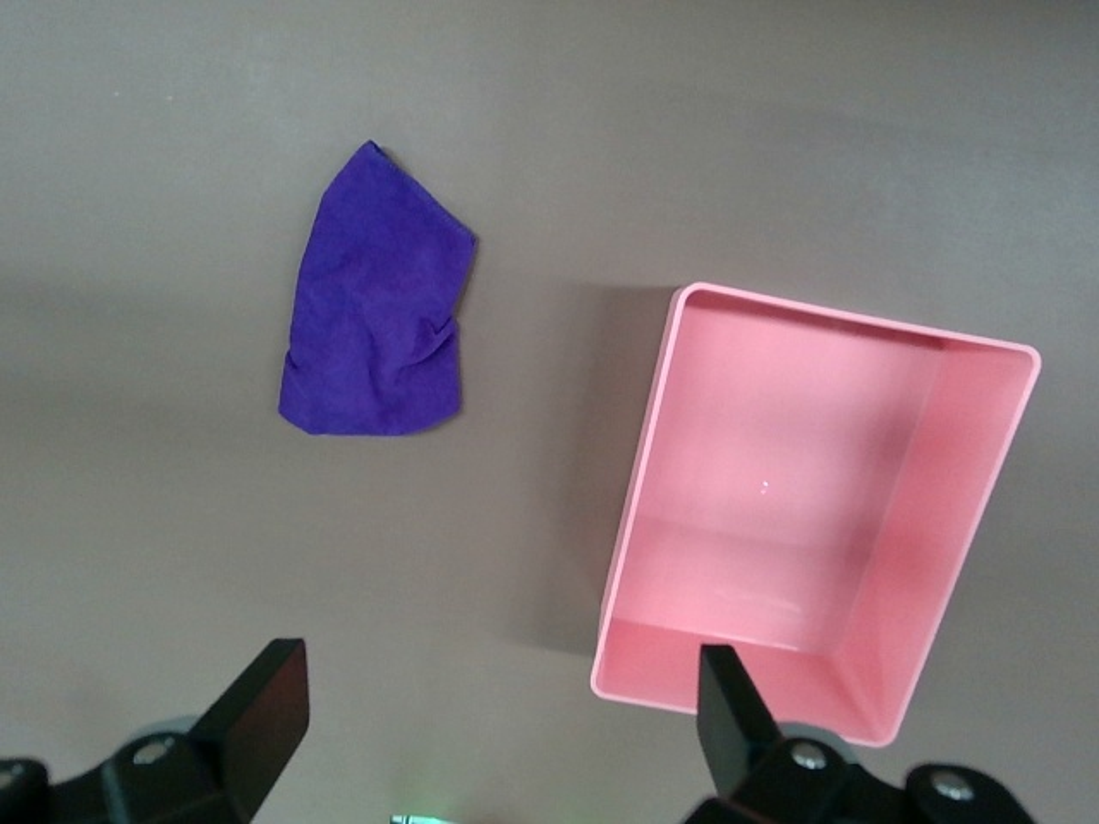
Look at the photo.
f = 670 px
Set the gripper width for the purple cloth: how wide is it, in cm? Digits only. Answer: 13
I'd like the real length of the purple cloth, please. Measure in cm. Digits only. Answer: 22
What distance is there between the purple cloth at (378, 301) and the empty pink bin at (962, 498), in cm? Digits only. Answer: 46
